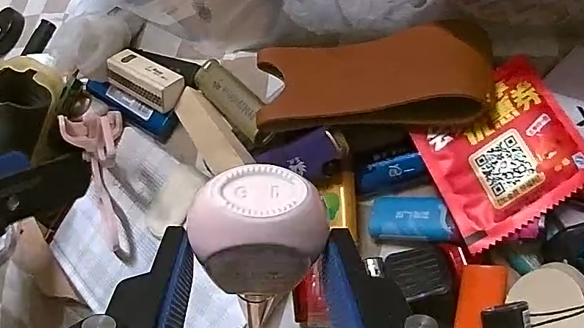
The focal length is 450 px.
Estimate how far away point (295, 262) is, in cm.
10.9
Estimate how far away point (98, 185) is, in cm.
26.9
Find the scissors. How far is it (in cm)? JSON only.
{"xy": [101, 150], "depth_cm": 27.5}
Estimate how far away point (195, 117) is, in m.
0.25
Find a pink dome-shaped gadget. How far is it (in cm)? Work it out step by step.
Location: (258, 223)
Edges: (208, 276), (305, 179)
Span in the image = sqrt((305 - 208)^2 + (276 - 179)^2) = 137 px
True span: about 3.5 cm
Depth = focal length * true span / span in the image = 450 * 3.5 / 137 = 11.5 cm
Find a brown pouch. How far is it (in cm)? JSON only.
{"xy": [372, 76], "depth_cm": 18.4}
